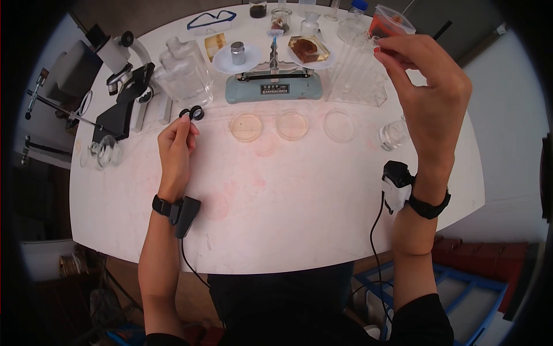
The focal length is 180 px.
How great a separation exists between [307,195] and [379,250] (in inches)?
7.86

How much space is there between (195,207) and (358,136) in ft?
1.08

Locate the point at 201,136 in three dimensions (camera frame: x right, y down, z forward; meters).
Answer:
(-0.159, -0.078, 0.306)

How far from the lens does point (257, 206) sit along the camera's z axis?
30.1 centimetres

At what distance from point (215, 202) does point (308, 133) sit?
0.21 m

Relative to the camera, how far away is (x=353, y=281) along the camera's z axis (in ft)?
3.23

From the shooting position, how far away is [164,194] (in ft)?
0.76

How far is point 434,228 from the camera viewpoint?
0.644 feet

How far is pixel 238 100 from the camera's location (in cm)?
31.7

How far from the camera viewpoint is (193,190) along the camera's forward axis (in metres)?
0.29

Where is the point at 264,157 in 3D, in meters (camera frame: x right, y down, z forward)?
(-0.035, -0.036, 0.313)

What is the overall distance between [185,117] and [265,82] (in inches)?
6.17

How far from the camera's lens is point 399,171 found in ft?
0.61

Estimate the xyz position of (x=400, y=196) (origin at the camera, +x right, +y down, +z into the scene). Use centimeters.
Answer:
(14.3, 2.3, 18.3)

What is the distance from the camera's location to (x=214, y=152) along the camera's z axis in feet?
1.00

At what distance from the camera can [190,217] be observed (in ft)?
0.81

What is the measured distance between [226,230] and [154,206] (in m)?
0.13

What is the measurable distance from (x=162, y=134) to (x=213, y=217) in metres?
0.17
